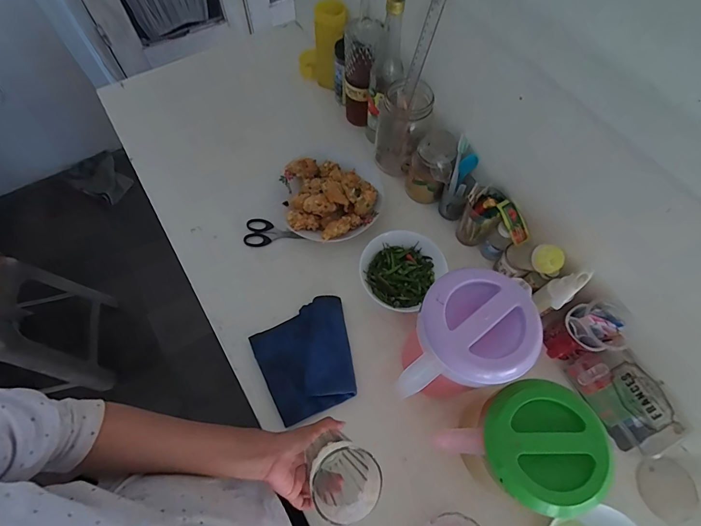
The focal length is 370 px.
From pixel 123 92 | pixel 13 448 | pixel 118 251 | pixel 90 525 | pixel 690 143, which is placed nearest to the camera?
pixel 90 525

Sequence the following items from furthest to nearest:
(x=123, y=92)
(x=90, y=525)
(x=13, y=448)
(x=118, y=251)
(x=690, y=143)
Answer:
(x=118, y=251) → (x=123, y=92) → (x=690, y=143) → (x=13, y=448) → (x=90, y=525)

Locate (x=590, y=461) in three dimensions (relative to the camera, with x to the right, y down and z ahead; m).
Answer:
(0.261, 0.216, 0.404)

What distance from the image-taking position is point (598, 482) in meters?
0.392

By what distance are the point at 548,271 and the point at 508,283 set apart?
0.591 feet

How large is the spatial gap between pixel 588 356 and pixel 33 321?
1.627 m

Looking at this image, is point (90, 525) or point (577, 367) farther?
point (577, 367)

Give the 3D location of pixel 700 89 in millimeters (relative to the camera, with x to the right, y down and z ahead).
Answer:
(492, -244, 522)

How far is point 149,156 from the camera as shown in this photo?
3.526ft

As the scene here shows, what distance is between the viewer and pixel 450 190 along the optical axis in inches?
26.60

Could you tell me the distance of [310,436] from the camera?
0.470 metres

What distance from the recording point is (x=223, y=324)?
61.3 centimetres

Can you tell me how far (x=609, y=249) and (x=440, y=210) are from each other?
29.0 cm

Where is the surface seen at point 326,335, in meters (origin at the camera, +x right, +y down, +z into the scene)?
(-0.038, 0.116, 0.592)

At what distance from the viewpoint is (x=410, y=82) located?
0.629 metres

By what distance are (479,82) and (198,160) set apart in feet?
2.966

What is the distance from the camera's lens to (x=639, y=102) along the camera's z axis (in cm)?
54.9

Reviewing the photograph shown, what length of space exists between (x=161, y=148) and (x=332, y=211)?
0.697m

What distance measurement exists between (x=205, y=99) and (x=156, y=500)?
36.89 inches

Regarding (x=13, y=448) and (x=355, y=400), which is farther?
(x=355, y=400)

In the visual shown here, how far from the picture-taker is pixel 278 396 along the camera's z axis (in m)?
0.554

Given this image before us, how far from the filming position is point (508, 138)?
61.0 centimetres

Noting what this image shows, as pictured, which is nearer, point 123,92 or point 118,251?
point 123,92
